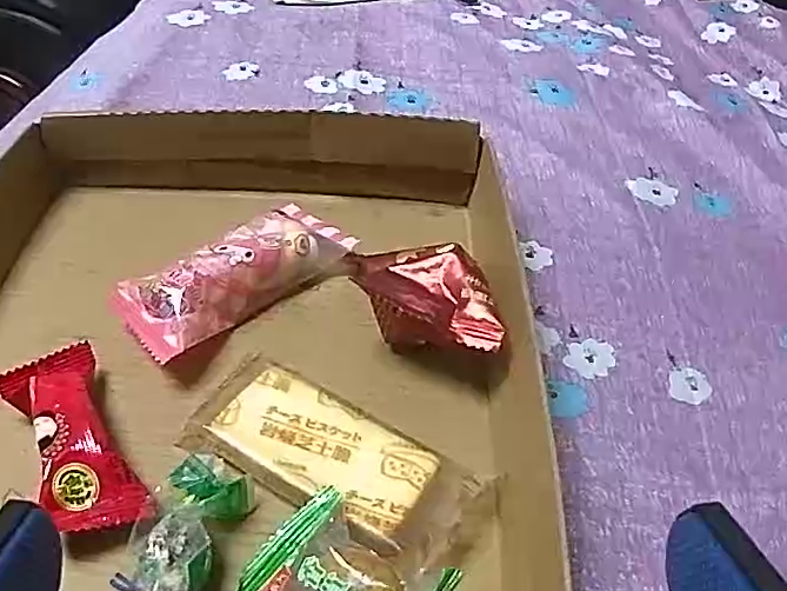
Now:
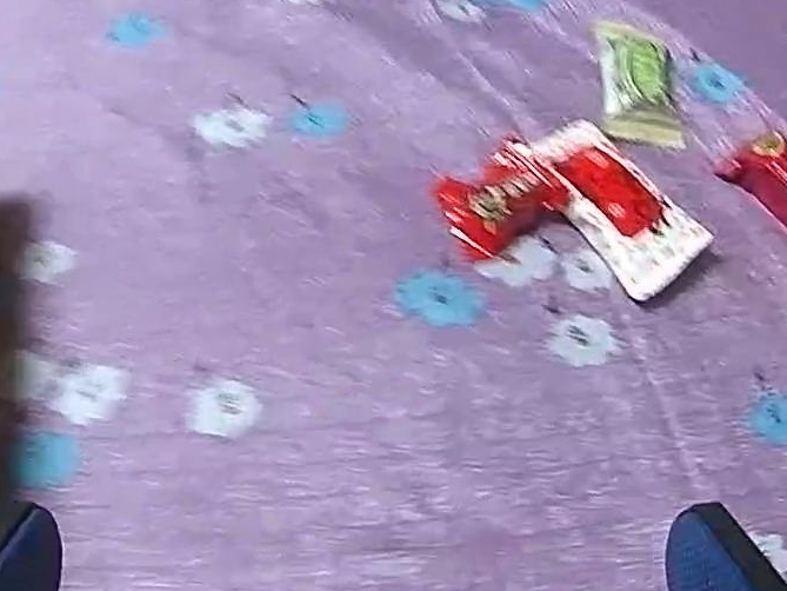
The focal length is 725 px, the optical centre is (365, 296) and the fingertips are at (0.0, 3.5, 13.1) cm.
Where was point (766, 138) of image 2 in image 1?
out of view
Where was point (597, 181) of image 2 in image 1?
out of view
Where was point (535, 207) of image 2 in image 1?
out of view
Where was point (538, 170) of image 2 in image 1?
out of view
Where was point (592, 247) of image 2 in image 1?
out of view
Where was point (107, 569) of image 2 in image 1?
[622, 480]
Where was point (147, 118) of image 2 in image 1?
[581, 166]
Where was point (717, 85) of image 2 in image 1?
out of view
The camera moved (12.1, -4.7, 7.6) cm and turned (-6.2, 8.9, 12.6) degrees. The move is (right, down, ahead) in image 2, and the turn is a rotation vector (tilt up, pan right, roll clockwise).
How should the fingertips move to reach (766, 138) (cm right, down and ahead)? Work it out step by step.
Match in image 1: out of view, so can't triangulate
Depth by eye: about 23.7 cm
Right of the camera: about 15.0 cm
Down from the camera: about -5.9 cm
From the fingertips = (right, down, depth) - fingertips = (15.0, -5.9, 23.7) - (0.0, 3.5, 13.1) = (15.0, -9.4, 10.6) cm
If I closed now, would that point be between the fingertips? no
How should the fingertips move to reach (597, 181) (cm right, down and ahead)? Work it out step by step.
Match in image 1: out of view, so can't triangulate
Depth by eye: about 22.7 cm
Right of the camera: about 7.6 cm
Down from the camera: about -3.7 cm
From the fingertips = (right, down, depth) - fingertips = (7.6, -3.7, 22.7) - (0.0, 3.5, 13.1) = (7.6, -7.2, 9.6) cm
If I closed now, would that point be between the fingertips? no
